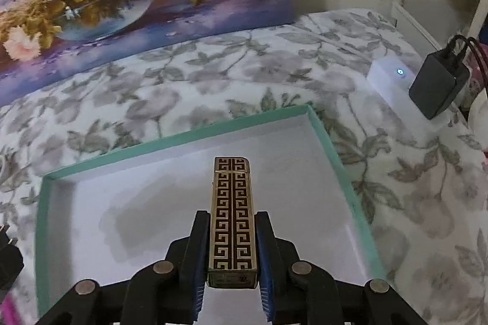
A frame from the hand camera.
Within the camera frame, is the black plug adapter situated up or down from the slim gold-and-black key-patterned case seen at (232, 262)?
up
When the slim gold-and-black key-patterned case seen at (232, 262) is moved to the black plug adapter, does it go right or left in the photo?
right
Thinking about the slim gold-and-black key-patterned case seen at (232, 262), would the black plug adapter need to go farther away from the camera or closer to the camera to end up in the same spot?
closer
